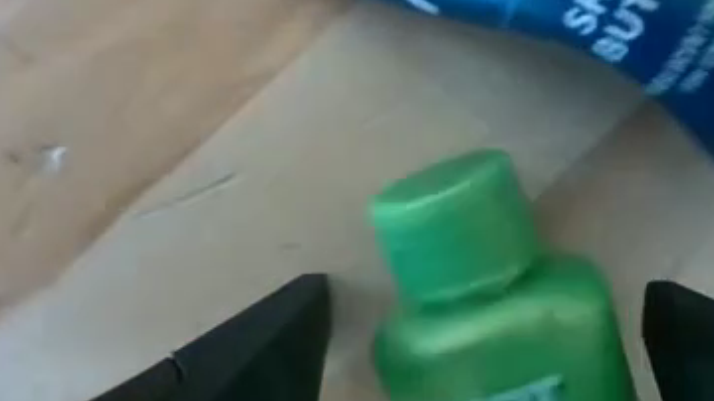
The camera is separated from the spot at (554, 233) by 108 mm.
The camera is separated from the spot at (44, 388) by 110 mm.
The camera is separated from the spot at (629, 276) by 110 mm.
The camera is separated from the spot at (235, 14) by 98 mm.
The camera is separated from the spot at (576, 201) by 106 mm.
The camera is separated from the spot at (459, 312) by 91 mm.
